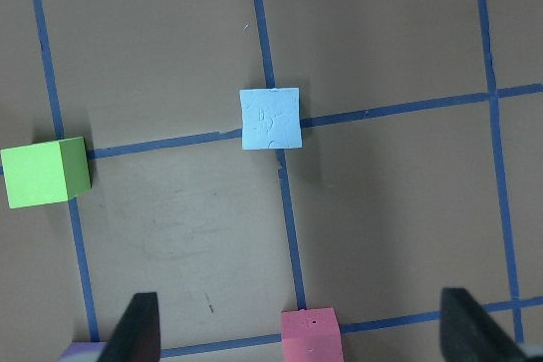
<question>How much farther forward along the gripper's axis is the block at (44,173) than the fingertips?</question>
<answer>The block at (44,173): 29.7 cm.</answer>
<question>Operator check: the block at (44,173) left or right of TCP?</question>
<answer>Looks like left.</answer>
